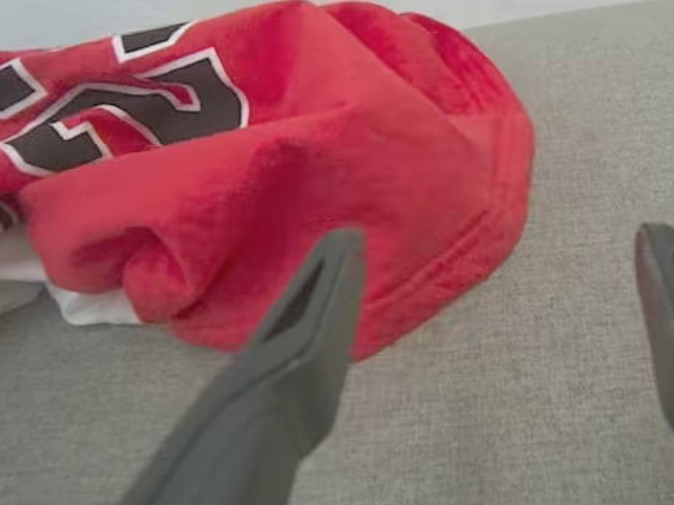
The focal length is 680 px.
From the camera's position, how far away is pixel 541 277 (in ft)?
0.681

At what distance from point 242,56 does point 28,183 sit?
0.076 metres

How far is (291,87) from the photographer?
238mm

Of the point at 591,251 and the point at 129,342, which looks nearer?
the point at 591,251

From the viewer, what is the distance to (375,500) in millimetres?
176

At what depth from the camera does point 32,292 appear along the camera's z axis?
286mm

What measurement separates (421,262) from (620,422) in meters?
0.075

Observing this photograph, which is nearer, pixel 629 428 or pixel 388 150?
pixel 629 428

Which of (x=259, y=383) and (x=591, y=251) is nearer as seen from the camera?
(x=259, y=383)

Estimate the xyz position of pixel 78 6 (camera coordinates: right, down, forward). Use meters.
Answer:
(-0.220, -0.218, 0.662)

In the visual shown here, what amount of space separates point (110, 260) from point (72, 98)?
6.2 cm

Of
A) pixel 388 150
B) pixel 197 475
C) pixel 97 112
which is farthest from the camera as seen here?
pixel 97 112

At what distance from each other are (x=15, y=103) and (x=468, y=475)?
18.6cm

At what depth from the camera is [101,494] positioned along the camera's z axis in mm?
209

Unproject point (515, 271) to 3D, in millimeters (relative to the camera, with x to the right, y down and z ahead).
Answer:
(57, 7, 213)

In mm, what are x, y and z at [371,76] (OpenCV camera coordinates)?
(10, -51, 199)

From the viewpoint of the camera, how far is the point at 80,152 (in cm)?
24.1

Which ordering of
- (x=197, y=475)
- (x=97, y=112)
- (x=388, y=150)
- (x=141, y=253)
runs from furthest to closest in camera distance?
(x=97, y=112) > (x=141, y=253) > (x=388, y=150) > (x=197, y=475)

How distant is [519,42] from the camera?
36.4cm

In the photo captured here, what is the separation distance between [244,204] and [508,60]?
0.669 ft

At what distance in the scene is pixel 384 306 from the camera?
20.4cm

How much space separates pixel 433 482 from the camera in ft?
0.569

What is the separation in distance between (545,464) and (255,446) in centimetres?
11.1
